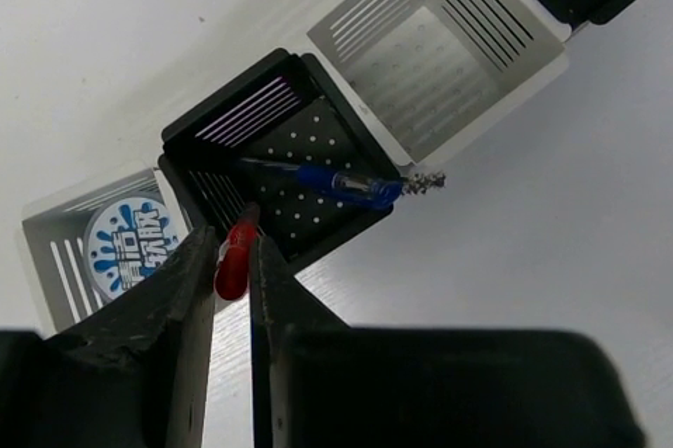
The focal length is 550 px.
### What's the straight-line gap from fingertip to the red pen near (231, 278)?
The separation between the fingertips and the red pen near (231, 278) measures 0.018 meters.

